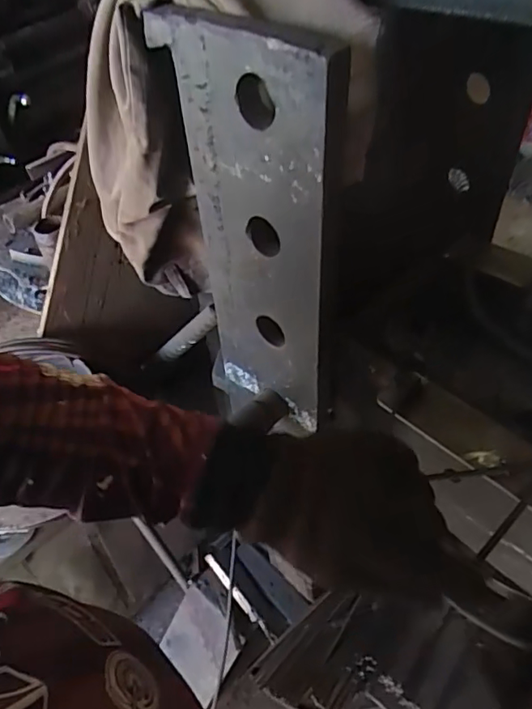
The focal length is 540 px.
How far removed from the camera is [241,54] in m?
0.308

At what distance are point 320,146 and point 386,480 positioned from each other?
20.3cm

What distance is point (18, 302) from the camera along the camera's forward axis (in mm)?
853

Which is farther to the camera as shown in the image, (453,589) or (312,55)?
(453,589)

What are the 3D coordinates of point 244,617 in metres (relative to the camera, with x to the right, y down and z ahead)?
(-0.042, 0.502, 1.022)

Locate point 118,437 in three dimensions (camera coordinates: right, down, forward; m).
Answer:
(-0.091, 0.052, 0.332)

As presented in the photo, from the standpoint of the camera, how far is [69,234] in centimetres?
61.9

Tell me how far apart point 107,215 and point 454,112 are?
1.173ft

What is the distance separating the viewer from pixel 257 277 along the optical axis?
42.3 centimetres

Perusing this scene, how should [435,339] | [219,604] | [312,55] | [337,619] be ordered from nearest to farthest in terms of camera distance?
1. [312,55]
2. [435,339]
3. [337,619]
4. [219,604]

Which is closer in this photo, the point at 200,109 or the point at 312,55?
the point at 312,55

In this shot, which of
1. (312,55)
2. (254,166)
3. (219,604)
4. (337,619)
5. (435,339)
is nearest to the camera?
(312,55)

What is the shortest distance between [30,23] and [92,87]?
1733 millimetres

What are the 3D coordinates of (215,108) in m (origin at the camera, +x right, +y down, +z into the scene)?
(-0.032, -0.157, 0.350)

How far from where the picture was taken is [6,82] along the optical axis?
174.3cm

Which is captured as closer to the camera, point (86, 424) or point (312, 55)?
point (312, 55)

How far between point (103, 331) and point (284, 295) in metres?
0.304

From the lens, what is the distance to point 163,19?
33.1 centimetres

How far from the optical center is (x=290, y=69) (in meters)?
0.290

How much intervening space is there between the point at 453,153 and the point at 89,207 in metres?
0.404

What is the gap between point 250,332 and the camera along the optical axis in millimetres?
484

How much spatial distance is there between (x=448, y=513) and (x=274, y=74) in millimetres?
418

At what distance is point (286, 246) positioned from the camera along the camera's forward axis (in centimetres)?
38.1
